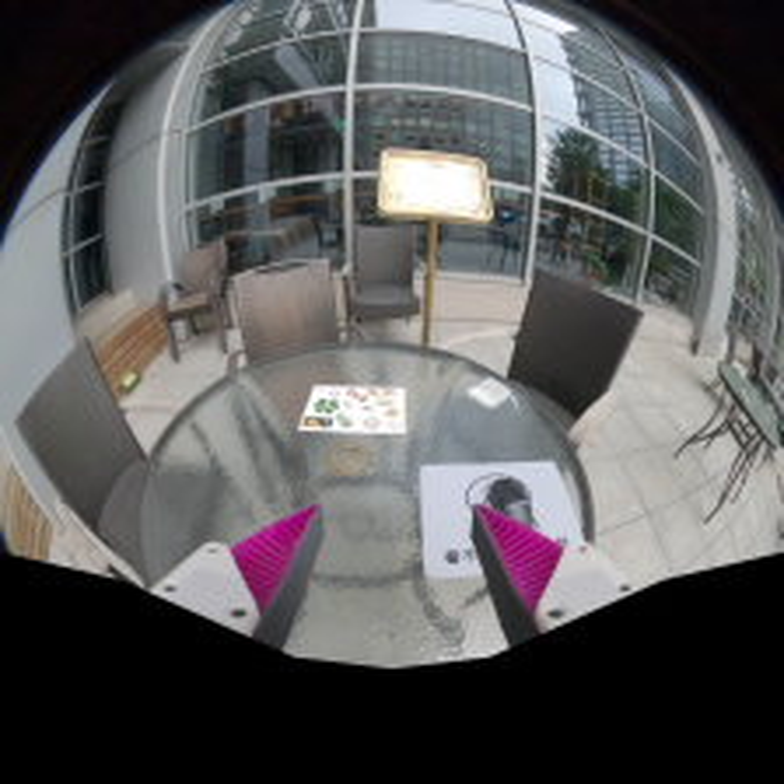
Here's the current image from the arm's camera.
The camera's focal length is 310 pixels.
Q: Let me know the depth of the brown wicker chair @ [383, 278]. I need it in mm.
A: 2436
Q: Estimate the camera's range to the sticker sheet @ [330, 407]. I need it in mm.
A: 659
